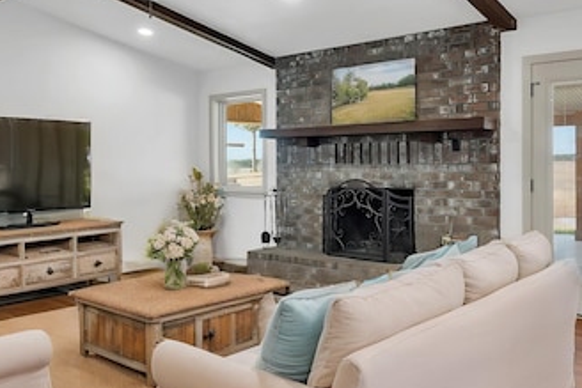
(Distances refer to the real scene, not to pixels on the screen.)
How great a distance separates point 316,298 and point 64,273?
4087 millimetres

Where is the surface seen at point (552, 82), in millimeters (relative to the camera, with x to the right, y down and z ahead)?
(2056, -897, 5146)

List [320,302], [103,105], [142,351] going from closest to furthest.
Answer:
1. [320,302]
2. [142,351]
3. [103,105]

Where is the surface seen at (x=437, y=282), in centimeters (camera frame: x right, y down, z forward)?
(50, 31, 225)

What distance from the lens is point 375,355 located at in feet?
5.75

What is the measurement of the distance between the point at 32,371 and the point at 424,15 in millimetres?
4277

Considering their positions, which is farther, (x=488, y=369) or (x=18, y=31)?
(x=18, y=31)

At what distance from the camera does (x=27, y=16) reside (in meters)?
5.77

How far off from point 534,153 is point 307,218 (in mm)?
2293

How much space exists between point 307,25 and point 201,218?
8.49 ft

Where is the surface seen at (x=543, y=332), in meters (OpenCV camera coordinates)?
(1.05, 0.58, 2.76)

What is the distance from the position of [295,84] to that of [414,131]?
5.19ft

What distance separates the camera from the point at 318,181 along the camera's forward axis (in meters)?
6.45

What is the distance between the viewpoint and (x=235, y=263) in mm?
7314

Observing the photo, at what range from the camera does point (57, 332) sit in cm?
446

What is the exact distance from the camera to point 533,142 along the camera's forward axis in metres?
5.25

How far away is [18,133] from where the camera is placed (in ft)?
18.1

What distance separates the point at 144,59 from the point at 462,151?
3.64m

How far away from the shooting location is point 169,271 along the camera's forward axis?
3.85 m

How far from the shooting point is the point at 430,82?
5.67 meters

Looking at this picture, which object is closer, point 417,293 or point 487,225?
point 417,293

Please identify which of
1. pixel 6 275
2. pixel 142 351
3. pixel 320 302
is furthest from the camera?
pixel 6 275

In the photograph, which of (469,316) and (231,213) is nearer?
(469,316)
